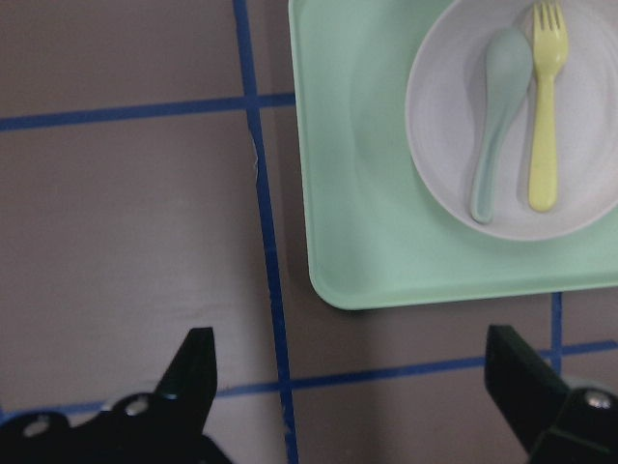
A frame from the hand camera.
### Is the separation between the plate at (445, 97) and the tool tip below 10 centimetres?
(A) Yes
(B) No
(B) No

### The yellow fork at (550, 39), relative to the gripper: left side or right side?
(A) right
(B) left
(A) right

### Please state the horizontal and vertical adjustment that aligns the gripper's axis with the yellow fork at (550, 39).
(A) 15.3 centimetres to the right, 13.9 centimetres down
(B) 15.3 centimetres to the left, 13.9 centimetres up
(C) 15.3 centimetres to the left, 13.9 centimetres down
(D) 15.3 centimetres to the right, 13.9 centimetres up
(D) 15.3 centimetres to the right, 13.9 centimetres up

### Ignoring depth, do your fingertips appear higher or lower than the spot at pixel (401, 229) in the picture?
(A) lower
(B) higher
(A) lower

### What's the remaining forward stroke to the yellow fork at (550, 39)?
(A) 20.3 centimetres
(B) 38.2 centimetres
(A) 20.3 centimetres

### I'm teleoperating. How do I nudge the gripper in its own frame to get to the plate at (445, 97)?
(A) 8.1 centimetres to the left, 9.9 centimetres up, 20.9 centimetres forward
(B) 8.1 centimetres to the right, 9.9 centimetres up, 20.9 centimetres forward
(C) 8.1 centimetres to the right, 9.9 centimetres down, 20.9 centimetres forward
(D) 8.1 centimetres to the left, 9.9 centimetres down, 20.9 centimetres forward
(B) 8.1 centimetres to the right, 9.9 centimetres up, 20.9 centimetres forward

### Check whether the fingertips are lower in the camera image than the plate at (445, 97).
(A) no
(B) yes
(B) yes

